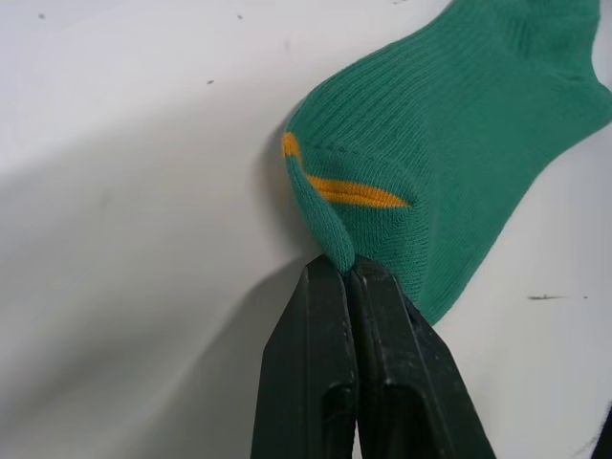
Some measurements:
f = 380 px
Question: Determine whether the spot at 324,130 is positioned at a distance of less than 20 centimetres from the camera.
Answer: yes

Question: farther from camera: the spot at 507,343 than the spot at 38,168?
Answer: yes

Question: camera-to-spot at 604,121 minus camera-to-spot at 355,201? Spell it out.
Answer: seven centimetres

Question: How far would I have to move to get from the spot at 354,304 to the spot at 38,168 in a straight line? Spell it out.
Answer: eight centimetres

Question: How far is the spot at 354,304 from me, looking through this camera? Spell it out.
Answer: seven centimetres

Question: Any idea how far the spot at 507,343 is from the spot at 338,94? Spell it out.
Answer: ten centimetres

